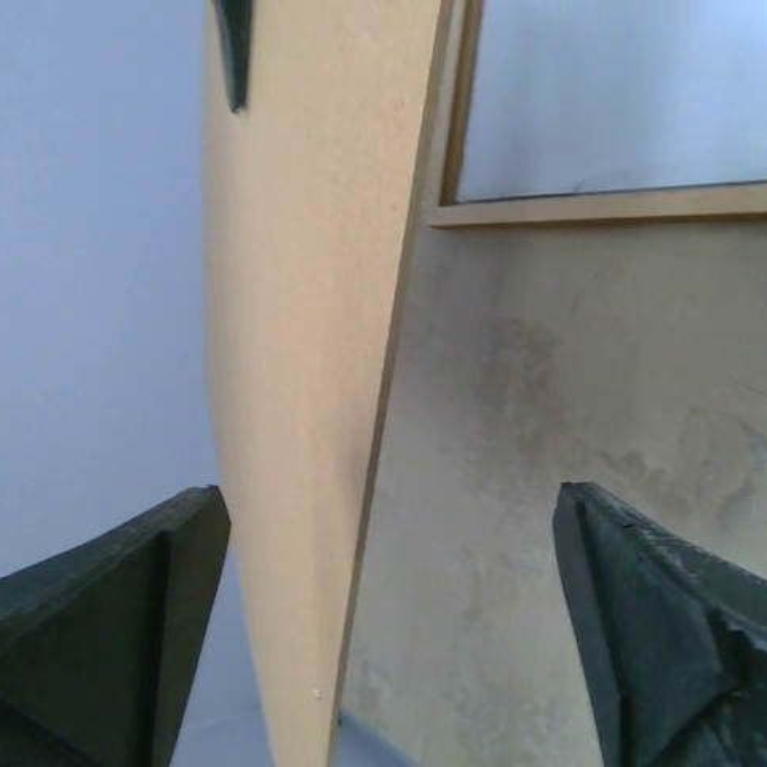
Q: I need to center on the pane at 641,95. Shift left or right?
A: Right.
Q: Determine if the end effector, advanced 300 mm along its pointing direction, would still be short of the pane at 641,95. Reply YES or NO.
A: YES.
